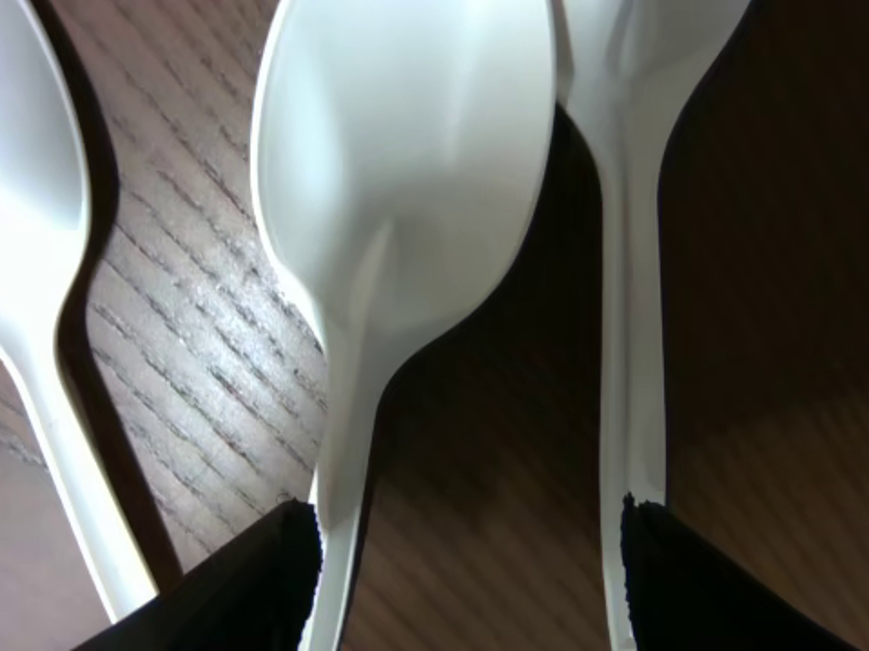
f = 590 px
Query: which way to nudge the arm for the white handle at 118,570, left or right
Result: I'm going with left.
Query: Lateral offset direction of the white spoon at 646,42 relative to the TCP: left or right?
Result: Right, no doubt.
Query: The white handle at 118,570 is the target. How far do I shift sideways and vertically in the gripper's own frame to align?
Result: It's 67 mm left and 21 mm down.
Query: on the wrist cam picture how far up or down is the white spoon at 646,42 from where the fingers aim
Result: Approximately 72 mm up.
